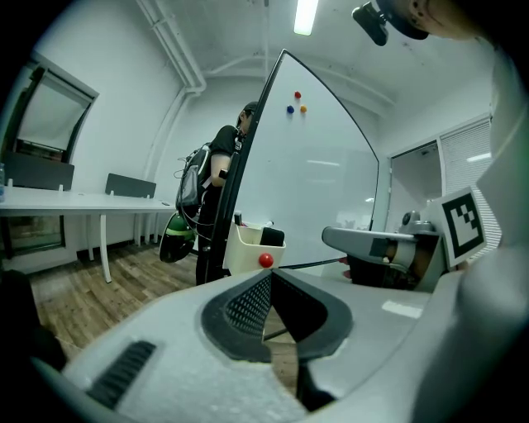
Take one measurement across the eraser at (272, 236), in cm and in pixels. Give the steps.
Actual size: about 5.2 cm
Opposite edges: (262, 235), (283, 237)
Size in the image = sqrt((283 - 262)^2 + (237 - 235)^2) = 21 px
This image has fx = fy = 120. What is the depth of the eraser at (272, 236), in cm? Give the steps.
Depth = focal length * actual size / size in the image = 120 * 5.2 / 21 = 29.7 cm
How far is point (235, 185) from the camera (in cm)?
30.9
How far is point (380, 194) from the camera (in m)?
1.546
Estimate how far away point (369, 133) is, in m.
1.716
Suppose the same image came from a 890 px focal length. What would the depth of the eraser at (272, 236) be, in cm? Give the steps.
Depth = focal length * actual size / size in the image = 890 * 5.2 / 21 = 220.4 cm
